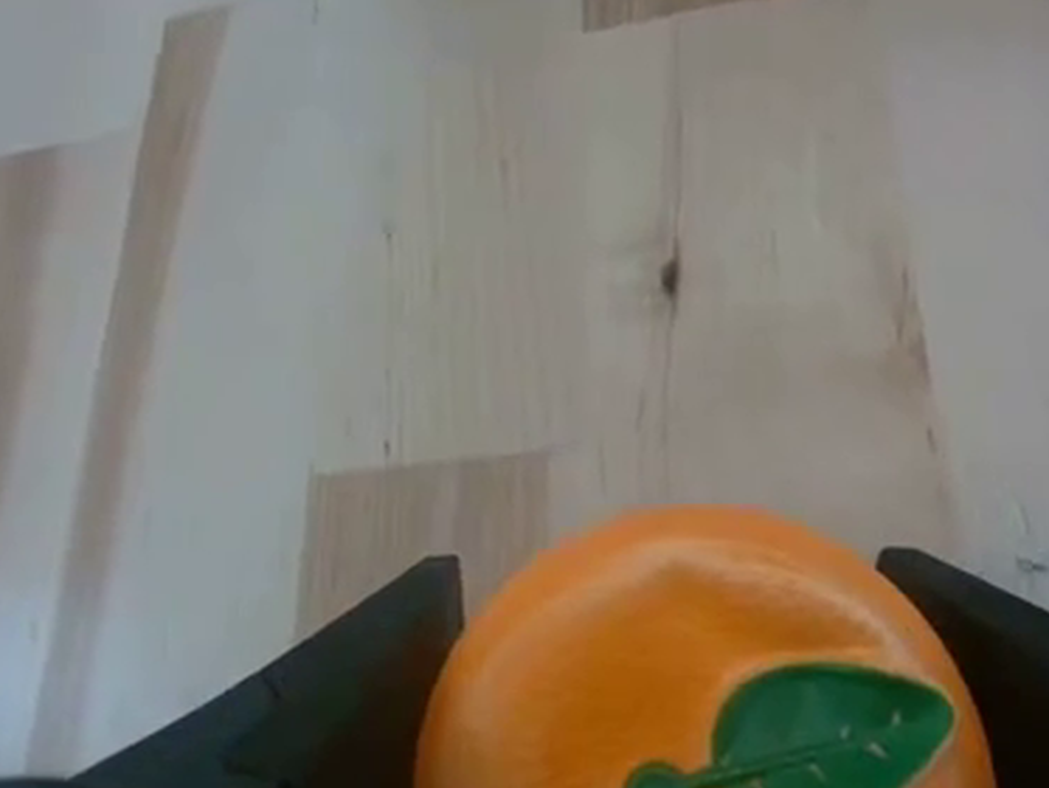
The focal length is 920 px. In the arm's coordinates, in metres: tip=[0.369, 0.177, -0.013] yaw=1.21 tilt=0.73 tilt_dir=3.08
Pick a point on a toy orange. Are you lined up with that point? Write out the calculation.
Toy orange: pixel (710, 747)
Where the gripper would land if lowered vertically: (675, 587)
Offset right in the picture ≈ 0.007 m
Offset up in the picture ≈ -0.018 m
Picture right, in the arm's axes = (cos(yaw), sin(yaw)) = (cos(1.21), sin(1.21)) = (0.353, 0.936)
Picture up, in the arm's axes = (-sin(yaw), cos(yaw)) = (-0.936, 0.353)
Move = offset right × picture right + offset up × picture up = 0.007 × (0.353, 0.936) + (-0.018) × (-0.936, 0.353) = (0.019, 0.000) m
Target = tip + move = (0.369, 0.177) + (0.019, 0.000) = (0.388, 0.177) m
Length of the move = √(0.019² + 0.000²) = 0.019 m
Lined up (within 0.02 m)? 0.019 < 0.02, so yes
